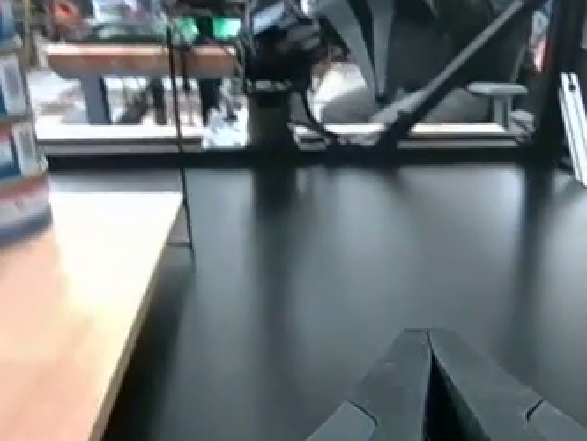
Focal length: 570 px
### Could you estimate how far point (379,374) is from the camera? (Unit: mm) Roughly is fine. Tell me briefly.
Point (379,374) sits 81 mm from the camera.

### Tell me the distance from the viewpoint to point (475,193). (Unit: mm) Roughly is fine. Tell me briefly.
The camera sees point (475,193) at a depth of 609 mm.

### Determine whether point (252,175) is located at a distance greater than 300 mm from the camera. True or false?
True.

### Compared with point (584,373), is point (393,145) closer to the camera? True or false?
False.

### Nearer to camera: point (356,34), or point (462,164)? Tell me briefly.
Of point (356,34) and point (462,164), the lower depth value goes to point (356,34).

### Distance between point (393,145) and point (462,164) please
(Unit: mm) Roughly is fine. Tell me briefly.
A string stretched from point (393,145) to point (462,164) would measure 90 mm.

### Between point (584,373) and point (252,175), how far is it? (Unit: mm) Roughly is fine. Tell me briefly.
Going straight from point (252,175) to point (584,373) covers 437 mm.

